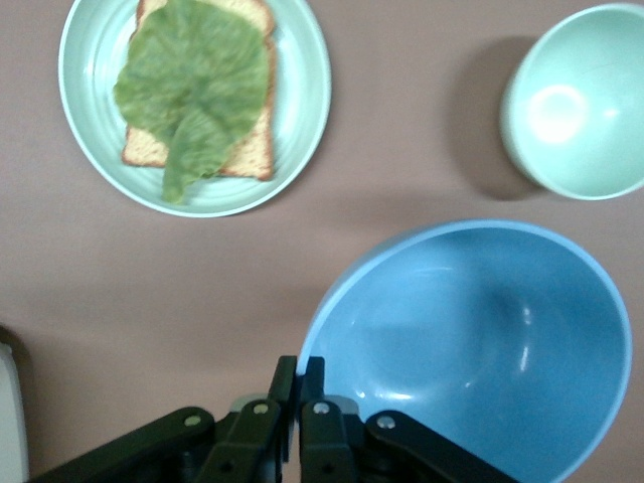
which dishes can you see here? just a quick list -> a mint green plate, a mint green bowl, a blue bowl
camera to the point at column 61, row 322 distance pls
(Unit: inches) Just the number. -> 13.5
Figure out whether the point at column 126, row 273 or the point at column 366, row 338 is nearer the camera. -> point at column 366, row 338
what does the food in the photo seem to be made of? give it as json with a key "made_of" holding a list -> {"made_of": ["bread", "leafy greens"]}
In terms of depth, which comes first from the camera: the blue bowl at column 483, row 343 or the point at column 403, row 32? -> blue bowl at column 483, row 343
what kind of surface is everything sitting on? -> it's all on a plain, smooth, greyish-brown surface.
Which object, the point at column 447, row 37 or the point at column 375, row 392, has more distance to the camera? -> point at column 447, row 37
